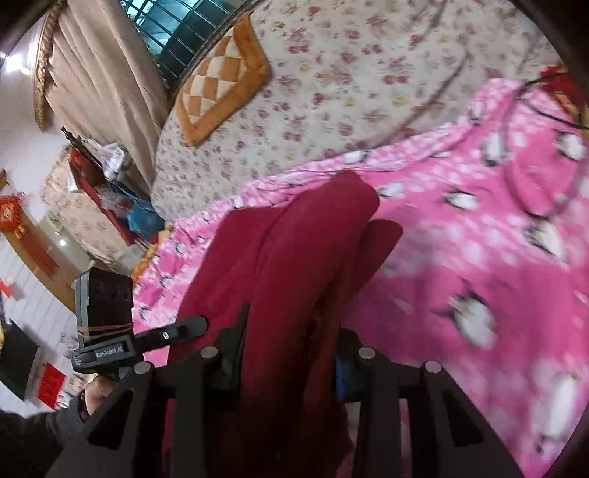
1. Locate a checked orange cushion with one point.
221,85
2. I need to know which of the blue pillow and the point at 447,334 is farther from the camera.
I can't tell, because I don't see any blue pillow.
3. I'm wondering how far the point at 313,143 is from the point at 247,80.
24.5 centimetres
